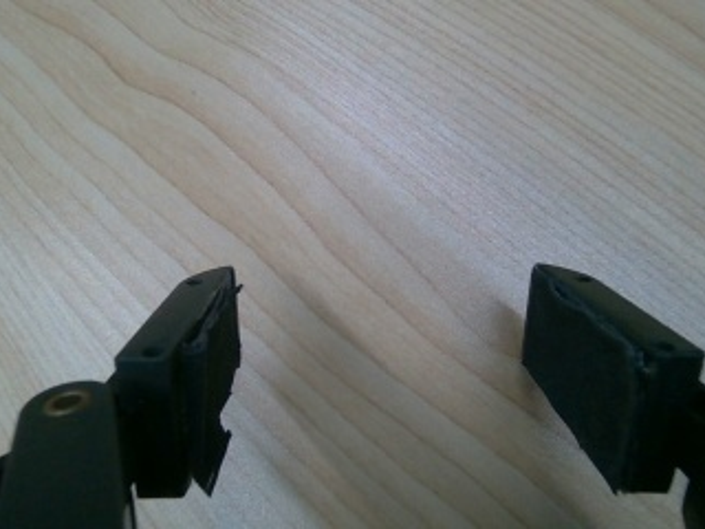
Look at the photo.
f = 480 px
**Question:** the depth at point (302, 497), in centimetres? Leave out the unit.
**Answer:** 11

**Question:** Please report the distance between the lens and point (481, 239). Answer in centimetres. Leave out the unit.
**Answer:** 12

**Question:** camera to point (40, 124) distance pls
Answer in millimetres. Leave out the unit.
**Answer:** 146

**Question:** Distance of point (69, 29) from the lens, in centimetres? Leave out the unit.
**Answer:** 16

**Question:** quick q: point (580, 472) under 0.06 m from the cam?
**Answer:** no

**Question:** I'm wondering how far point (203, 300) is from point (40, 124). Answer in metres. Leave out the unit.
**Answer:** 0.11

